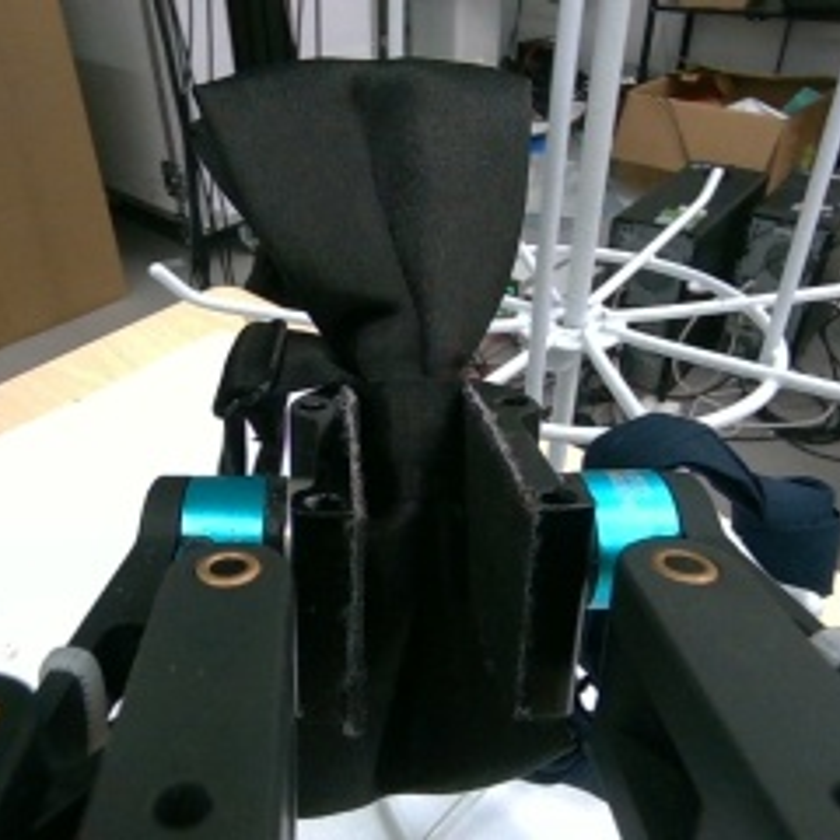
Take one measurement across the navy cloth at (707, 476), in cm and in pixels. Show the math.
True span ≈ 4.9 cm
Edges: (621, 426), (835, 552)
Span in pixels = √((835 - 621)² + (552 - 426)²) = 248 px
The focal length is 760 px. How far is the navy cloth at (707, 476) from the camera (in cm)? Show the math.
Distance = focal length × true span / span in pixels = 760 × 4.9 / 248 = 15.0 cm
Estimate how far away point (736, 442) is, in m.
1.45
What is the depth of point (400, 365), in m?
0.11
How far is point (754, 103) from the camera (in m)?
2.28
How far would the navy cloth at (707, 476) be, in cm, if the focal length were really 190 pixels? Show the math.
Distance = focal length × true span / span in pixels = 190 × 4.9 / 248 = 3.8 cm
